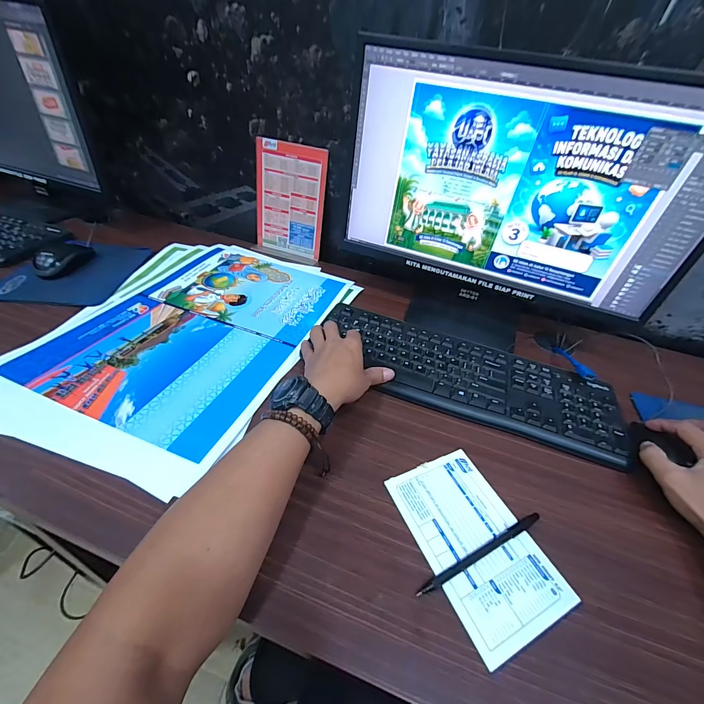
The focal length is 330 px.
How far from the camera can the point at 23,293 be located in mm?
542

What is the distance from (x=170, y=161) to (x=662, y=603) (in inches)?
41.56

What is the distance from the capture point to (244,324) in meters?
0.535

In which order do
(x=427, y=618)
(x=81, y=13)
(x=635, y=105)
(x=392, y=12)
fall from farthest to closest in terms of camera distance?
1. (x=81, y=13)
2. (x=392, y=12)
3. (x=635, y=105)
4. (x=427, y=618)

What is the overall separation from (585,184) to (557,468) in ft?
1.197

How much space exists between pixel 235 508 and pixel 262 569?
0.219 ft

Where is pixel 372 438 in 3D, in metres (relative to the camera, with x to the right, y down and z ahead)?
(0.025, 0.104, 0.399)

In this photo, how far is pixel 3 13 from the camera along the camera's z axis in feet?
1.740

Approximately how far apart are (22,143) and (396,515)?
1021mm

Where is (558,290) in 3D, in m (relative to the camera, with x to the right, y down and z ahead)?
(0.323, -0.096, 0.519)

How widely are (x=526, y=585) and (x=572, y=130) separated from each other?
509 mm

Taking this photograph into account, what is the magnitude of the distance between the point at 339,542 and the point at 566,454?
29.2 cm

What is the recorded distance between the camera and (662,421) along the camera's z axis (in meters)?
0.402

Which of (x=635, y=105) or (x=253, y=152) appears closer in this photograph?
(x=635, y=105)

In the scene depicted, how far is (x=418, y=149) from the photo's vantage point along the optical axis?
48.3 cm

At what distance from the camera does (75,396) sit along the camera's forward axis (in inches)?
15.60

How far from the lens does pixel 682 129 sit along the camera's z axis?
374 mm

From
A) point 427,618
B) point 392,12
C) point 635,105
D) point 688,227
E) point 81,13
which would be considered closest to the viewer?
point 427,618

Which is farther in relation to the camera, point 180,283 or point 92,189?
point 92,189

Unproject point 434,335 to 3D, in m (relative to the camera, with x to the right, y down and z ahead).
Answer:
(0.132, -0.026, 0.532)

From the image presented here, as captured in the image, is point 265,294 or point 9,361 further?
point 265,294

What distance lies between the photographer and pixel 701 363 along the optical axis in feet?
1.903

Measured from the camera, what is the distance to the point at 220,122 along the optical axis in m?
0.662
